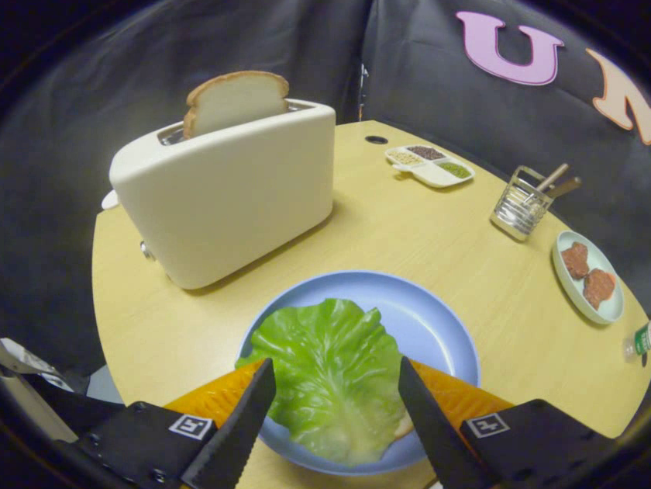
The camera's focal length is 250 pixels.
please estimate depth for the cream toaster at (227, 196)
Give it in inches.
The depth of the cream toaster at (227, 196) is 7.8 inches.
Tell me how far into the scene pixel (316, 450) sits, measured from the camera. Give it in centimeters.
Measured from the camera, pixel (316, 450) is 11.0 centimeters away.
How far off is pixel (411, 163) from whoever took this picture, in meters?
The estimated depth of pixel (411, 163) from the camera is 0.446 meters.
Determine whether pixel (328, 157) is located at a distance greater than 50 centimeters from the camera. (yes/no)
no
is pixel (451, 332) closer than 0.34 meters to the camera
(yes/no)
yes
